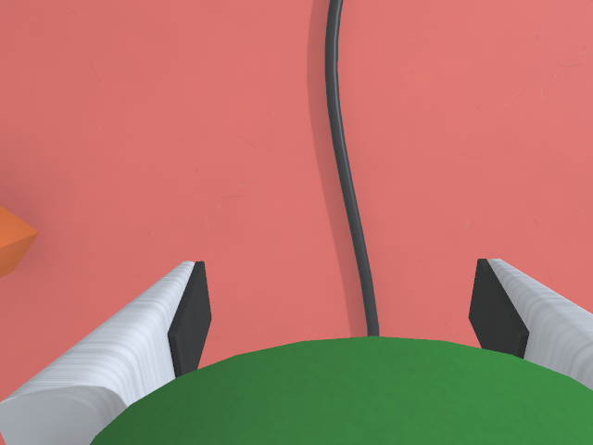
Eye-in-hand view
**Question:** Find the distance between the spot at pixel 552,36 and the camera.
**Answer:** roughly 22.4 centimeters

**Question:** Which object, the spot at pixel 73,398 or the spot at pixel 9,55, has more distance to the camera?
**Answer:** the spot at pixel 9,55

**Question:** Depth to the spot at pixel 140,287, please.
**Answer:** roughly 24.7 centimeters

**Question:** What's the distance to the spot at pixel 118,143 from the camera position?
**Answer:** roughly 23.4 centimeters

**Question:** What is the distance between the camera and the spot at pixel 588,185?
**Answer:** roughly 23.6 centimeters

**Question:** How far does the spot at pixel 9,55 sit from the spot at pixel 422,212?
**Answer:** roughly 20.4 centimeters

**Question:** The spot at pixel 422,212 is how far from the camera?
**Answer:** roughly 23.9 centimeters

